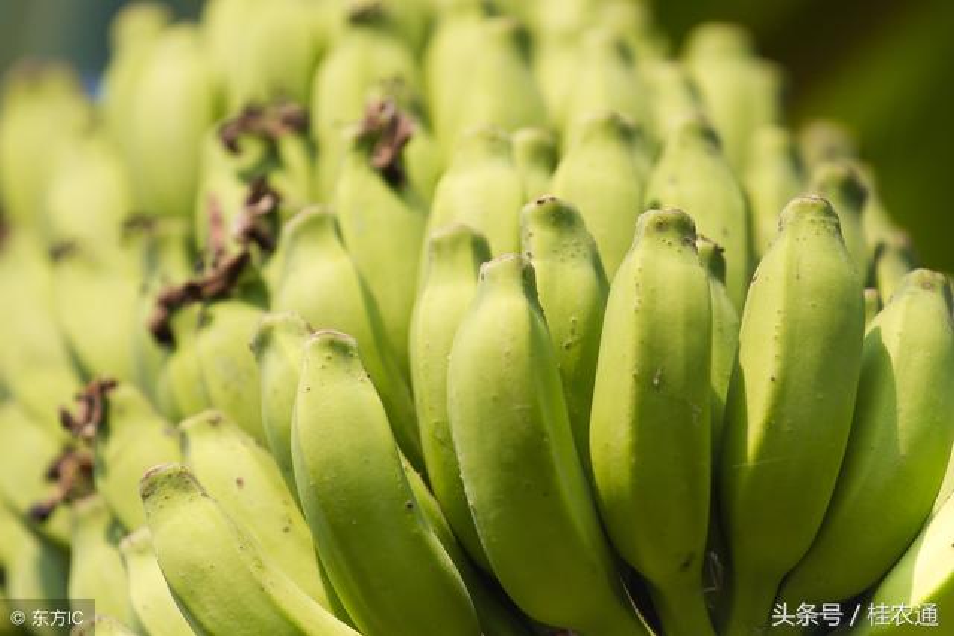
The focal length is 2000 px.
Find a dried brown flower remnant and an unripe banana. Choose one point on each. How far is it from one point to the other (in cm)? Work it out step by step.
Dried brown flower remnant: pixel (386, 139), depth ≈ 70.0 cm
Unripe banana: pixel (431, 365), depth ≈ 61.6 cm
Offset in the image plane ≈ 7.9 cm
Depth offset = 70.0 - 61.6 = 8.4 cm
Straight-line distance = √(offset in the image plane² + depth offset²) = √(7.9² + 8.4²) = 11.5 cm
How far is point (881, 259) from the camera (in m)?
0.733
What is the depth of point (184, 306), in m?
0.711
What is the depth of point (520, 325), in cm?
57.6
